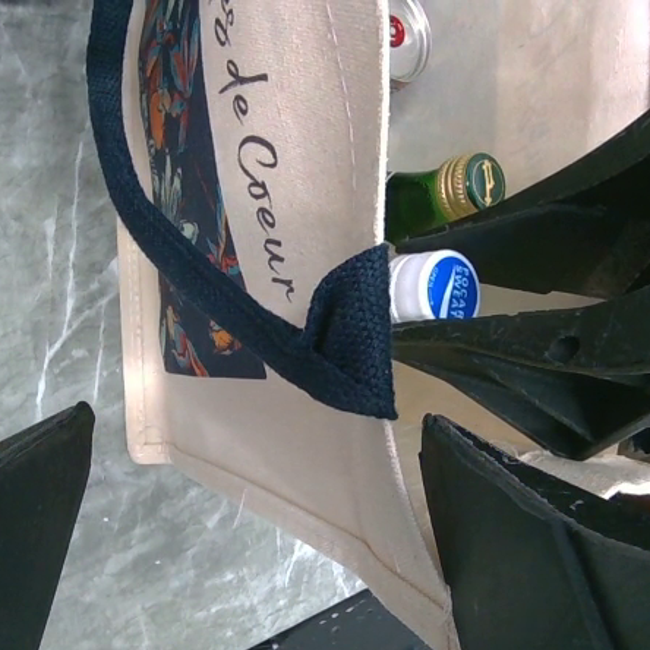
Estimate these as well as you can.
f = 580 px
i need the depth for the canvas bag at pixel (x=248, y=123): 16.0 cm
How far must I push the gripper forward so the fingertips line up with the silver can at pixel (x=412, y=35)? 22.4 cm
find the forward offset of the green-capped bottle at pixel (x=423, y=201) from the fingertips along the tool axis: 12.6 cm
